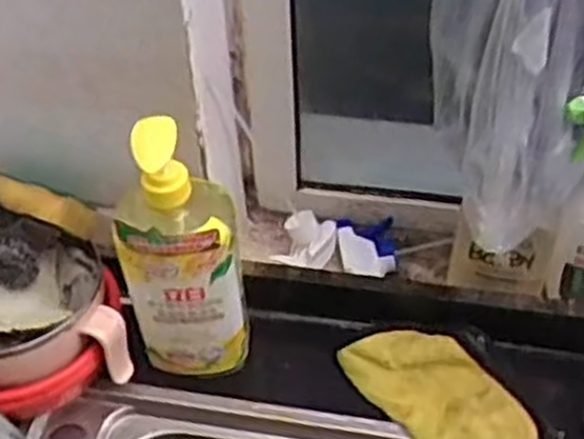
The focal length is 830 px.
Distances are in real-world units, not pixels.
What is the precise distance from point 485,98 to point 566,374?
0.952ft

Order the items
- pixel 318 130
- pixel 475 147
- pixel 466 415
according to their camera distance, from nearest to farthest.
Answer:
pixel 475 147 < pixel 466 415 < pixel 318 130

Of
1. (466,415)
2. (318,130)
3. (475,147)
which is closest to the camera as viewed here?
(475,147)

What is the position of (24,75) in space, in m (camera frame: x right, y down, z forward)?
(-0.218, -0.118, 0.667)

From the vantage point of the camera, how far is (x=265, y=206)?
0.893 m

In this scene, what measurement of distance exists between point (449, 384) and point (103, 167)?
360 mm

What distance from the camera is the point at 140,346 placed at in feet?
2.467

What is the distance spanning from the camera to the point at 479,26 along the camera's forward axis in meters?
0.623

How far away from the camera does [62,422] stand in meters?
0.729

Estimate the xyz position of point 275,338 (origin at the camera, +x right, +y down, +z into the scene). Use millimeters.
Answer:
(-16, 113, 795)

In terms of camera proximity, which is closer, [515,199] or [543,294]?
[515,199]

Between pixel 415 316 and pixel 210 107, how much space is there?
0.269 meters

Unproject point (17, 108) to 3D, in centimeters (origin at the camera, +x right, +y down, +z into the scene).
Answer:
(-23.3, -9.4, 69.4)

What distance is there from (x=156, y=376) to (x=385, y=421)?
0.679ft

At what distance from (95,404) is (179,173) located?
0.255 metres

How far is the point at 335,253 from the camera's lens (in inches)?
33.07

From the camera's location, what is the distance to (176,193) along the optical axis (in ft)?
2.028

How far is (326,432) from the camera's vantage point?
2.341 feet

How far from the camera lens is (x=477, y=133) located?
630 millimetres

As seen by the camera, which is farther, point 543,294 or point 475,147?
point 543,294

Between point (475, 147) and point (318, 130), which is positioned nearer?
point (475, 147)

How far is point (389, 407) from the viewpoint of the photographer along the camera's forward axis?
718mm

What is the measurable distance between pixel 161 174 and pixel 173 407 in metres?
0.236
